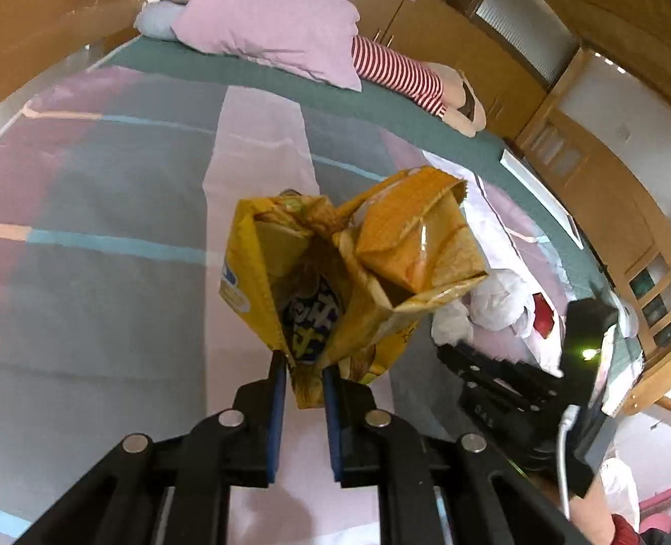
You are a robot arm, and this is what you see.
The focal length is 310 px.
<question>Please compute the straight-line distance between the pink pillow at (270, 22) and the striped stuffed doll at (412, 83). In m, please. A rough figure will do. Reply in plain English.</question>
<answer>I'd say 0.55 meters.</answer>
<question>Does the crumpled yellow chip bag at (351, 270) lie farther from the camera than the spot at (480, 99)?</question>
<answer>No</answer>
<question>Depth to the spot at (493, 363), please. In m, please. A rough figure will do. Reply in plain English.</question>
<answer>Roughly 0.24 meters.</answer>
<question>Which one's nearer, the striped stuffed doll at (412, 83) or the white wad at (493, 301)? Reply in plain English.</question>
<answer>The white wad, by the look of it.</answer>
<question>how far away is the spot at (365, 342) from the camera in this shot
In m, please. A rough figure will do. Reply in plain English.</question>
<answer>Approximately 0.09 meters.</answer>
